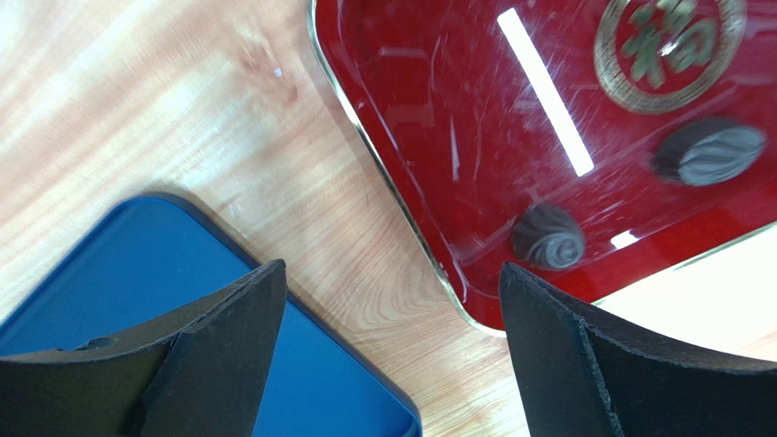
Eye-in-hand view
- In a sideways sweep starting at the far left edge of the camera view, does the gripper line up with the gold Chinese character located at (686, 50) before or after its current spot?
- After
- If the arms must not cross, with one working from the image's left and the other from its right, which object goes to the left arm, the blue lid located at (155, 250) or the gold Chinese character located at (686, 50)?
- The blue lid
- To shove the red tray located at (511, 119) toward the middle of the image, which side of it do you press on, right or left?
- Right
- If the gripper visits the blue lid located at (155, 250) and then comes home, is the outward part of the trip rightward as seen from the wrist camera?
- No
